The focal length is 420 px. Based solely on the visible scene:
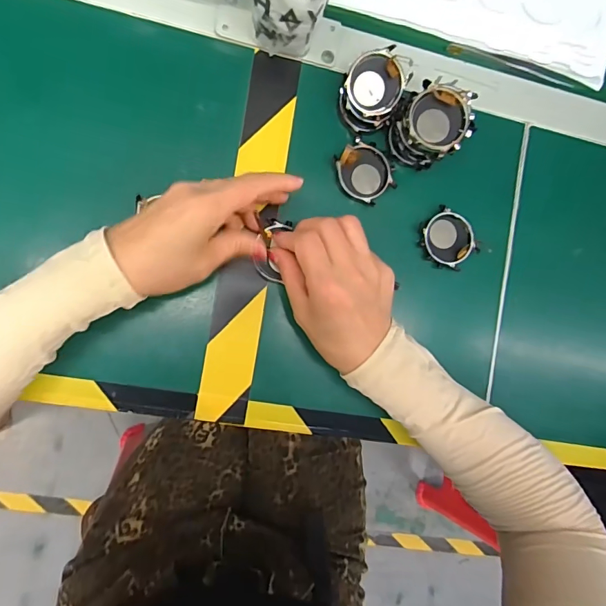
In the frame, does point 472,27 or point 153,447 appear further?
point 153,447

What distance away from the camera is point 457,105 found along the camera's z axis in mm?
316

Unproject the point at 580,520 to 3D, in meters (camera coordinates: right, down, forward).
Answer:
(0.201, 0.158, 0.307)

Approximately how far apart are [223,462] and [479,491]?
0.305 metres

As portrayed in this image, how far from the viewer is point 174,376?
32.6cm

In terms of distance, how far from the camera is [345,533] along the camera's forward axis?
520 mm

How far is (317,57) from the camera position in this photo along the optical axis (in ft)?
1.158

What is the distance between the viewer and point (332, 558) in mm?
508

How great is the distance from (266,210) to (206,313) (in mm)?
96

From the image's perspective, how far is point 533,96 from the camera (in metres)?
0.392

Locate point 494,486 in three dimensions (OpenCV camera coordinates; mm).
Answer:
(141, 136, 312)

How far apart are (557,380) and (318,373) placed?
0.234 metres

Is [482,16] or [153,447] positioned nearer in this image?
[482,16]

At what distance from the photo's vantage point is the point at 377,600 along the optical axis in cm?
119.4

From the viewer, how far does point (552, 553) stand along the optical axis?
0.995 feet

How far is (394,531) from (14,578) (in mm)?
938

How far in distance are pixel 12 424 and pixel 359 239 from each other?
1.060m

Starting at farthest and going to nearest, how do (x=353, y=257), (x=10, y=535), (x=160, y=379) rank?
(x=10, y=535), (x=160, y=379), (x=353, y=257)

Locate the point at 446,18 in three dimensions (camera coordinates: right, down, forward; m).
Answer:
(0.129, -0.256, 0.380)

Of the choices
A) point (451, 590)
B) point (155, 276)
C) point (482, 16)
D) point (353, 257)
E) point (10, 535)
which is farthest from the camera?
point (451, 590)

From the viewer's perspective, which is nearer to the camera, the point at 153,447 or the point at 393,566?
the point at 153,447

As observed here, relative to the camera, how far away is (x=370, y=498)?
1189 millimetres

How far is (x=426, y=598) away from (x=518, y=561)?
111.7cm
